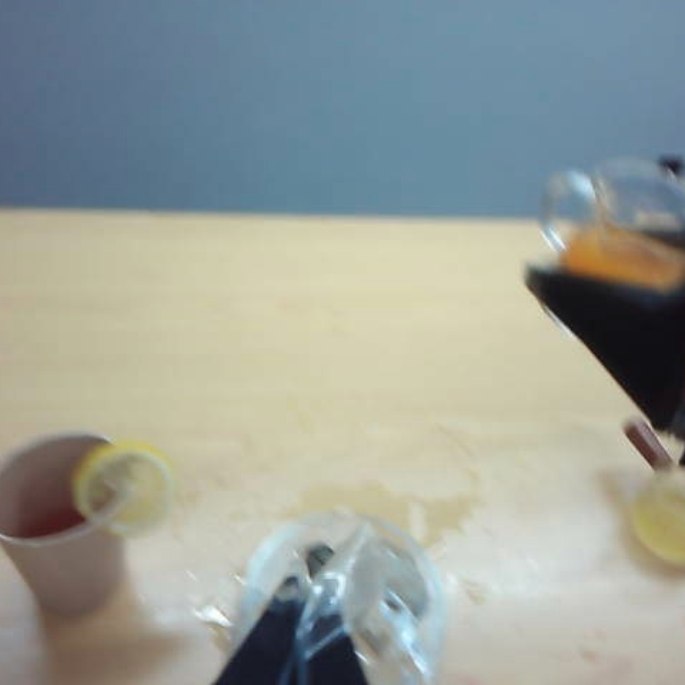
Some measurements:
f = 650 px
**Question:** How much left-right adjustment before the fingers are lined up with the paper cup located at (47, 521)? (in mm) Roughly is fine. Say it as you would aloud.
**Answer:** One hundred eighty-three millimetres to the left

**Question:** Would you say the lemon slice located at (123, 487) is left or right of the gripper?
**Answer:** Left

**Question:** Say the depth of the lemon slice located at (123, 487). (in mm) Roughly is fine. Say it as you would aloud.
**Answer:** Three hundred fifty-one millimetres

